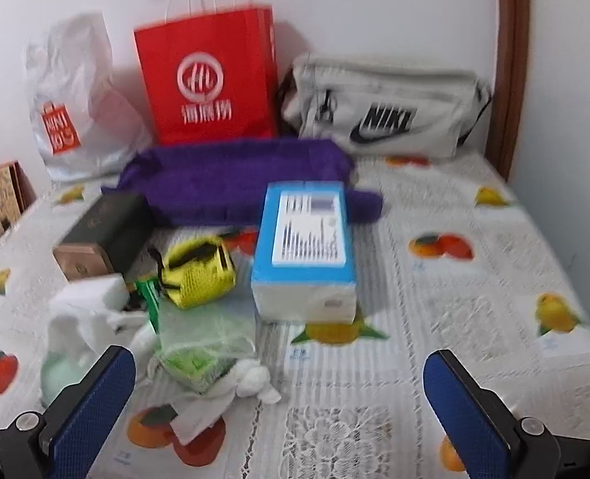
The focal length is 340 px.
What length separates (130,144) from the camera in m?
0.59

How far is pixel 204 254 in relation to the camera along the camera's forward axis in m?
0.35

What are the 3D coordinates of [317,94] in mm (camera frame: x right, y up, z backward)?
(40, 251, -558)

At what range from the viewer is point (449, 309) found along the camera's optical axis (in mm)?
312

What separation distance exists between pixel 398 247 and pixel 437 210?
112 millimetres

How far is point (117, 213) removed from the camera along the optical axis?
370 millimetres

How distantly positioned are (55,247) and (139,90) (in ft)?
1.58

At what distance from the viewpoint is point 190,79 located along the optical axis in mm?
534

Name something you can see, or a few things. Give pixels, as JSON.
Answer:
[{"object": "green net bag", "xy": [205, 347]}]

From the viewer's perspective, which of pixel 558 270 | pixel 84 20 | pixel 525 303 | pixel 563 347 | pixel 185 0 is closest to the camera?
pixel 563 347

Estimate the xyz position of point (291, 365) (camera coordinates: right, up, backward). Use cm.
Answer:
(-0.3, -10.7, -27.6)

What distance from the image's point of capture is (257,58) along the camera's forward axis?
1.676 feet

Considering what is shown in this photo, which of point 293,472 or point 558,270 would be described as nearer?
point 293,472

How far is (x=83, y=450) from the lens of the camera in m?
0.06

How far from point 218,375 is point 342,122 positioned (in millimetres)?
450

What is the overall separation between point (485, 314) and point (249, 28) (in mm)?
526

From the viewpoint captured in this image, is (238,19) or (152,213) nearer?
(152,213)

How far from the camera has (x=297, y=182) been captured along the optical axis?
512mm
